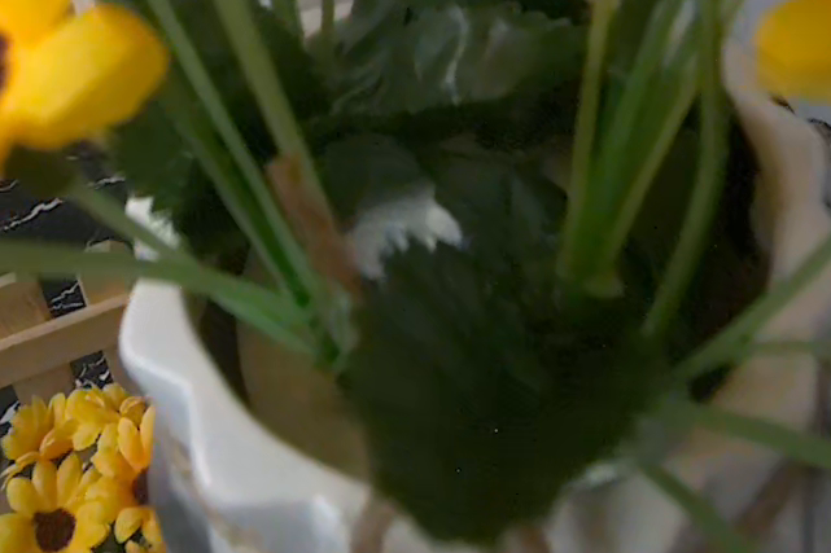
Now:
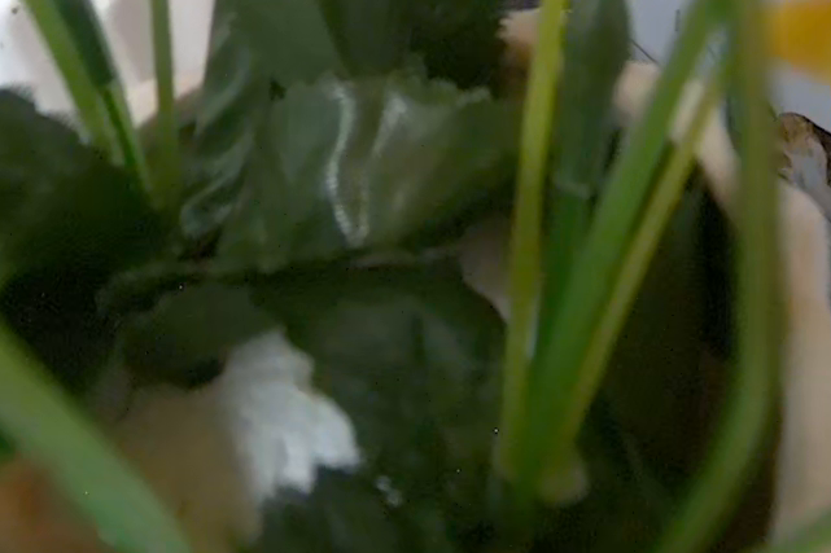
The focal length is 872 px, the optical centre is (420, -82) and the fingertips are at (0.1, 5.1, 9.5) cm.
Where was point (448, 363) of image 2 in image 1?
[528, 215]
